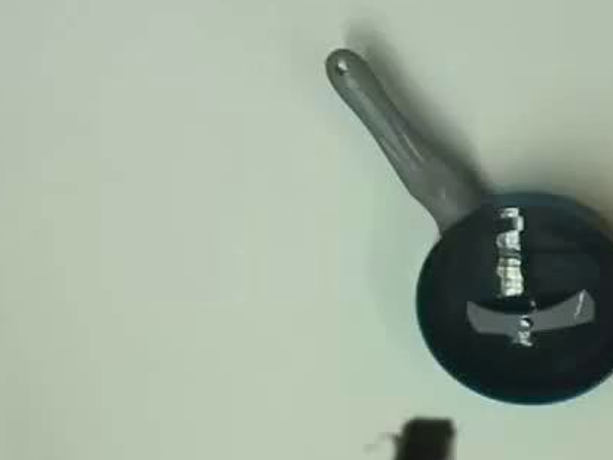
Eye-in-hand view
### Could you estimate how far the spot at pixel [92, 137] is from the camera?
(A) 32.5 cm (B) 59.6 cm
(B) 59.6 cm

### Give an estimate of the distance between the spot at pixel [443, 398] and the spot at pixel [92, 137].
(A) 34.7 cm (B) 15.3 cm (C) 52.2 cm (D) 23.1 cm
(D) 23.1 cm

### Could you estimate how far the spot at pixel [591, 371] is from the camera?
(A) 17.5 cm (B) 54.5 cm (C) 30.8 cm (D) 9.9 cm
(B) 54.5 cm

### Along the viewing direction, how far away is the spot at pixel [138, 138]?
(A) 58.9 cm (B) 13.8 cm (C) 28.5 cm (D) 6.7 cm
(A) 58.9 cm

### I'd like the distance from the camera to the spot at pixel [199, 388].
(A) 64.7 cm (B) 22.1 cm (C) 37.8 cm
(A) 64.7 cm

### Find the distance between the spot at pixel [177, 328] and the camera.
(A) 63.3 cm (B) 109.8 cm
(A) 63.3 cm

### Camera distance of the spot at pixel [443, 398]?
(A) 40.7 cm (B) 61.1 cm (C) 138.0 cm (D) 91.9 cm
(B) 61.1 cm

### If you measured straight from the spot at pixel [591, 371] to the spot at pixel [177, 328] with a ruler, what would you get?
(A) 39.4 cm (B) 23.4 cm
(B) 23.4 cm

